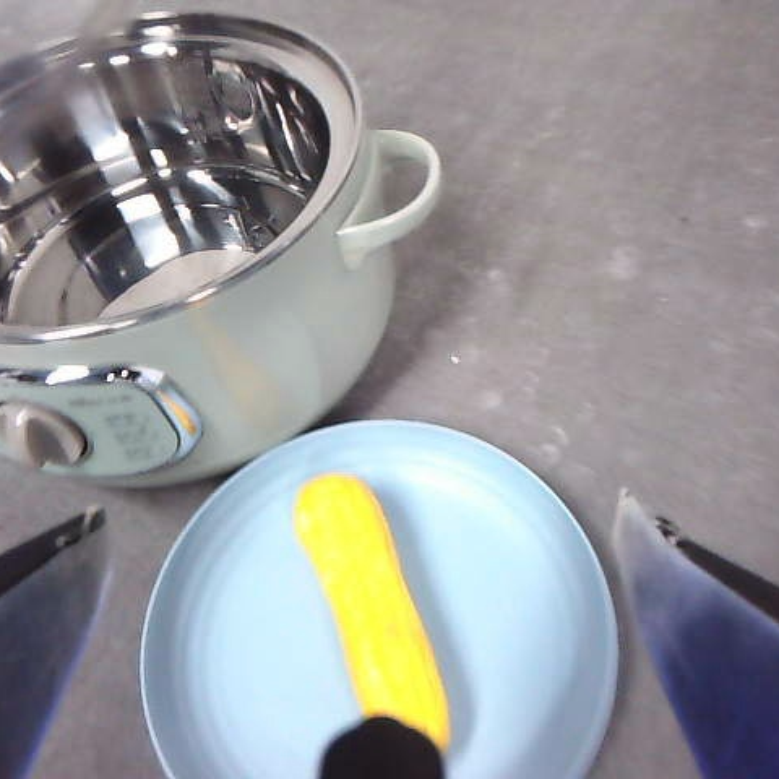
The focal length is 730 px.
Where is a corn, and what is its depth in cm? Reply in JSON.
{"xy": [372, 599], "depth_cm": 30.2}
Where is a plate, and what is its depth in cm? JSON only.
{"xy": [520, 570], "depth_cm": 33.5}
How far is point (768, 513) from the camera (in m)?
0.344
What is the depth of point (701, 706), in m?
0.107
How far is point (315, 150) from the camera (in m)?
0.390
